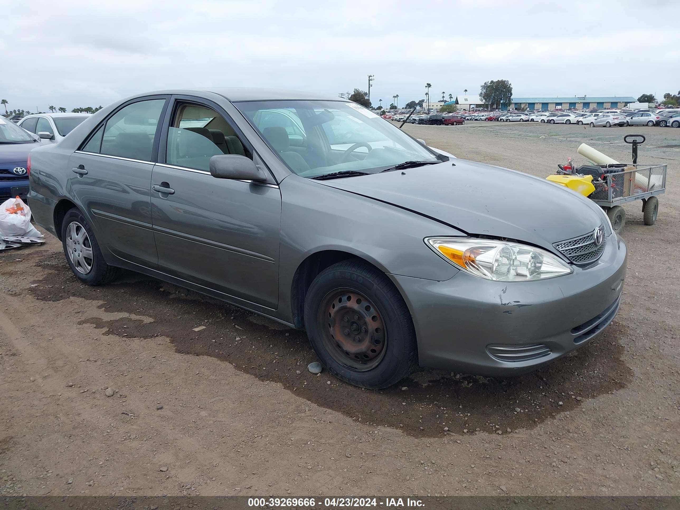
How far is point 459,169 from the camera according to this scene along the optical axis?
3.85 m

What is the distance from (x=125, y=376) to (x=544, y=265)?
99.7 inches

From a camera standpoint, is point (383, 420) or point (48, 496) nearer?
point (48, 496)

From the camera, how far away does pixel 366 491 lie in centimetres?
241

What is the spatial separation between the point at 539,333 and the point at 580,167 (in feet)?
17.3

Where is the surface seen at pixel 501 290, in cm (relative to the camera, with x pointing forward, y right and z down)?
(266, 76, 17)

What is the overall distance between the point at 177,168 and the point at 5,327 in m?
1.85

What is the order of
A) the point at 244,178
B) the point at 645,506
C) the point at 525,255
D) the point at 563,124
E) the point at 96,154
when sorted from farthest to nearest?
the point at 563,124
the point at 96,154
the point at 244,178
the point at 525,255
the point at 645,506

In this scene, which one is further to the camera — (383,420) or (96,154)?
(96,154)

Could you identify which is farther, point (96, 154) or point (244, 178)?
point (96, 154)

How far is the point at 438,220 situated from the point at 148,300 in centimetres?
293

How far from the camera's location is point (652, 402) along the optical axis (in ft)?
10.1

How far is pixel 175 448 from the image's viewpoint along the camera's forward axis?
107 inches

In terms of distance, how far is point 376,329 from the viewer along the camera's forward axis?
9.96 ft

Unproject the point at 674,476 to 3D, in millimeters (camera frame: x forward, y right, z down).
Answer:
(2465, 1469, 974)

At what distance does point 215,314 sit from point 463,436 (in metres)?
2.31

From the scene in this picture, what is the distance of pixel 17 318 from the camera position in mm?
4453

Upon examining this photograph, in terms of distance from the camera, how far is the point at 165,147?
4059 millimetres

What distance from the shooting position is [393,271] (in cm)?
284

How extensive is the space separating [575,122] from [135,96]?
58960 millimetres

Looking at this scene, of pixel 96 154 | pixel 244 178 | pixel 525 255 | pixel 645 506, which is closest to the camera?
pixel 645 506

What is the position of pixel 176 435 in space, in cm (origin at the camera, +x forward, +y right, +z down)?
(284, -83, 91)

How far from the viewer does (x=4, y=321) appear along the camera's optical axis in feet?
14.4
